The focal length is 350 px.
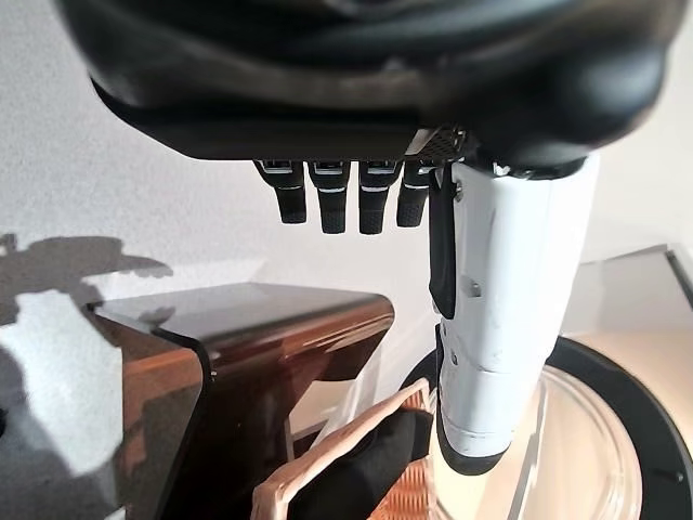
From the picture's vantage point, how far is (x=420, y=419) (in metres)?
0.429

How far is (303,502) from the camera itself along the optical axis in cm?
26.9

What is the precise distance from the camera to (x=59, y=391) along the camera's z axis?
469 millimetres

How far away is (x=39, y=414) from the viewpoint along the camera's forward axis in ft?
1.479

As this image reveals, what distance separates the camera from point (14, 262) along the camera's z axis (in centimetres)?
46.1

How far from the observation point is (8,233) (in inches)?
18.16

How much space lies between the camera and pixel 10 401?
433 millimetres

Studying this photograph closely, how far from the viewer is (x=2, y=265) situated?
452 mm
